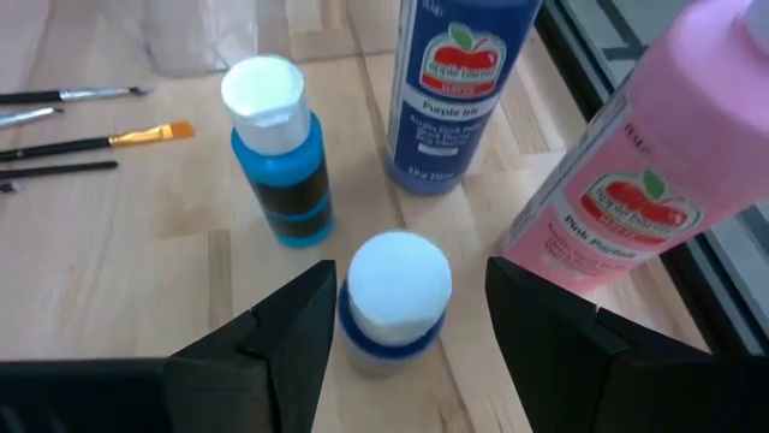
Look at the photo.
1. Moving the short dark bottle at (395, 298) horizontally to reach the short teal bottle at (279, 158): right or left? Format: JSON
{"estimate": "left"}
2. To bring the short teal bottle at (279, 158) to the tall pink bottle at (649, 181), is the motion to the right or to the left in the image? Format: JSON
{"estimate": "right"}
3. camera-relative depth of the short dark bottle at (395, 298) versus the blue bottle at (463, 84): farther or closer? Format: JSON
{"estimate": "closer"}
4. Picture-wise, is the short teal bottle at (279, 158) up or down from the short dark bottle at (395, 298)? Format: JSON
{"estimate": "up"}
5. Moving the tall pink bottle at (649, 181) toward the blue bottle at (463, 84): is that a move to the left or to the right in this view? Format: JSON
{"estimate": "left"}
